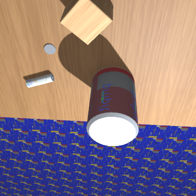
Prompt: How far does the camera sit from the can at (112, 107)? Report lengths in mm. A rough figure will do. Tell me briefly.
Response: Approximately 319 mm.

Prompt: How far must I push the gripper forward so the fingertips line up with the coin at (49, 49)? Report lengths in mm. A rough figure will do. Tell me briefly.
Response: About 300 mm, forward only.

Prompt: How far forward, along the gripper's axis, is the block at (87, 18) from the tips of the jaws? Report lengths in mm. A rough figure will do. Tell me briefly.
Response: 235 mm from the fingertips.

